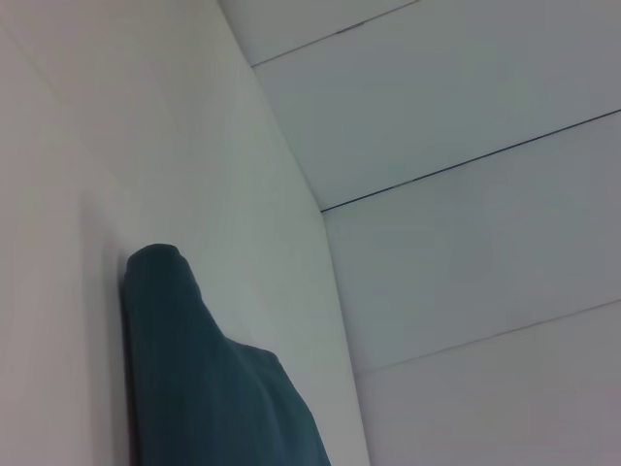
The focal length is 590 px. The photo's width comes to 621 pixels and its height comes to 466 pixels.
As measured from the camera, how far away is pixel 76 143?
0.337m

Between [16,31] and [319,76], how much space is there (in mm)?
722

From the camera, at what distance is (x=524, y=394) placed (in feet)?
2.853

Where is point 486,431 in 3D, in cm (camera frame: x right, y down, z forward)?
(26.4, 28.2, 86.4)

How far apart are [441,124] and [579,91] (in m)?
0.249

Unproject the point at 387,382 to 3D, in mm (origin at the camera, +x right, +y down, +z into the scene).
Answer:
(137, 239, 970)

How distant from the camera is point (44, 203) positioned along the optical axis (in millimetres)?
287

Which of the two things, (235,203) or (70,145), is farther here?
(235,203)

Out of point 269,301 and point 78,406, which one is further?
point 269,301

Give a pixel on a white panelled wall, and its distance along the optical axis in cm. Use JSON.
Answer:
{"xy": [465, 146], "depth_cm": 113.5}

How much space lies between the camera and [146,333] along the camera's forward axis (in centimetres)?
30.9

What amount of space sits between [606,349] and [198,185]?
0.659 m

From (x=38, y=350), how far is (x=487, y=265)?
87.1cm

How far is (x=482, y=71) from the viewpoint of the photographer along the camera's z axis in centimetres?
102.5

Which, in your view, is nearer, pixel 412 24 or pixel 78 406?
pixel 78 406

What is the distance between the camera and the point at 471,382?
0.912m

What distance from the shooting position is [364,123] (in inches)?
42.40

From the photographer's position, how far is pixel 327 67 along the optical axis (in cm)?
98.4
